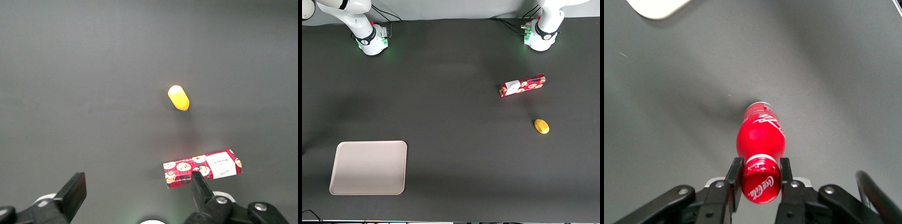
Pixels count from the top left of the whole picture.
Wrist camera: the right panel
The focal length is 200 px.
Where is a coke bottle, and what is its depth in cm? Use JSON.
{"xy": [760, 149], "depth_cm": 15.2}
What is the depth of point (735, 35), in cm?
31.5
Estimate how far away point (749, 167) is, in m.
0.13
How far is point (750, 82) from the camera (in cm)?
32.6
